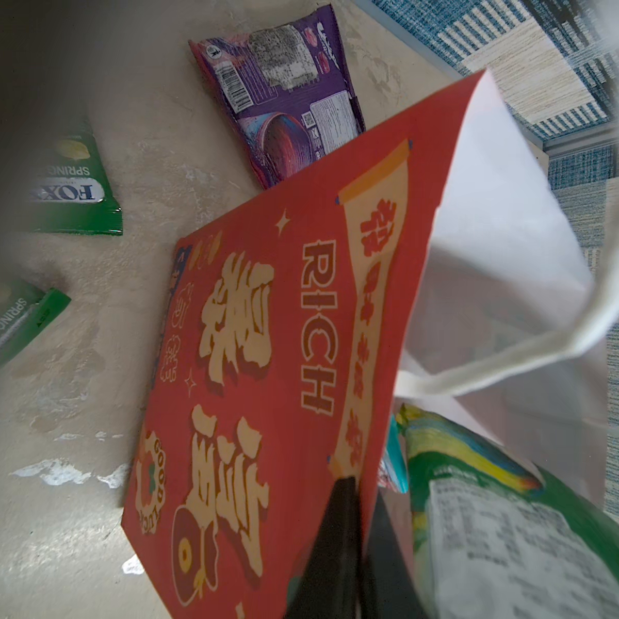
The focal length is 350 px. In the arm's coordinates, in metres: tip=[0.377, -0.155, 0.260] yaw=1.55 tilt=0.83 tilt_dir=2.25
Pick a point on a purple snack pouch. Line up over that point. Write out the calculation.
Purple snack pouch: at (274, 71)
Where the gripper would land: (158, 375)
Error right in the picture ≈ 0.081 m
Error up in the picture ≈ 0.248 m
Picture right, in the arm's axes = (cos(yaw), sin(yaw)) = (cos(1.55), sin(1.55)) = (0.021, 1.000)
Picture up, in the arm's axes = (-sin(yaw), cos(yaw)) = (-1.000, 0.021)
Move = error right · picture right + error up · picture up = 0.081 · (0.021, 1.000) + 0.248 · (-1.000, 0.021) = (-0.246, 0.086) m
Goal = tip + move = (0.377, -0.155) + (-0.246, 0.086) = (0.131, -0.069) m
Length of the move = √((-0.246)² + 0.086²) = 0.261 m
Lined up before the move (within 0.02 m)? 0.261 ≥ 0.02, so no
